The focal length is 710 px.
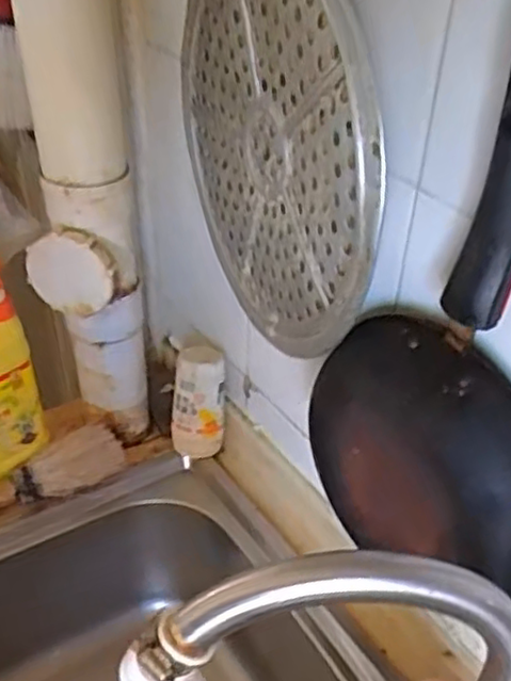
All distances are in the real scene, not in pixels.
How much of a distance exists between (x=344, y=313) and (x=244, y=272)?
17.8 centimetres

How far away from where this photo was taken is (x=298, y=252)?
555mm

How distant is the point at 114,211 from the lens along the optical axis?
2.111ft

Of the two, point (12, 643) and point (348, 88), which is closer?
point (348, 88)

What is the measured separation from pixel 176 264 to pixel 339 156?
0.427 meters

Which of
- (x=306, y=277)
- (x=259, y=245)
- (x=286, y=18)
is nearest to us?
(x=286, y=18)

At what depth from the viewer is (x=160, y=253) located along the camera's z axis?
86.1cm

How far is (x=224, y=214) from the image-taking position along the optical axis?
2.146ft

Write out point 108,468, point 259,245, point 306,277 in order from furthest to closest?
point 108,468
point 259,245
point 306,277

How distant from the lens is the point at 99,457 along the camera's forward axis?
75.1 cm

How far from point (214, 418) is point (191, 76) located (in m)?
0.332

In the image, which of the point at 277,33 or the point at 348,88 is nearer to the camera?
the point at 348,88

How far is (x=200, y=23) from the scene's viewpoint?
59.7 centimetres

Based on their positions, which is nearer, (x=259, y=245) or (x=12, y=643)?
(x=259, y=245)

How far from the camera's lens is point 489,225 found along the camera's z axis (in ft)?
1.324

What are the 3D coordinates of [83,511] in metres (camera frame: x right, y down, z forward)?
(-0.178, 0.178, 0.733)

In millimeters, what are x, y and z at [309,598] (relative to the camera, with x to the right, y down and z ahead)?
(24, 112, 298)

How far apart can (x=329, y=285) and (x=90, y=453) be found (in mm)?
354

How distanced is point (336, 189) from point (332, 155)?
0.022 metres

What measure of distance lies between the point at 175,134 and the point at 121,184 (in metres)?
0.171

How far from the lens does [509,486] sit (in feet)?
1.407

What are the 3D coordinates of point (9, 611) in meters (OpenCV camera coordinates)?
(-0.266, 0.293, 0.756)

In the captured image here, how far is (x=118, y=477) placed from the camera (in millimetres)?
756
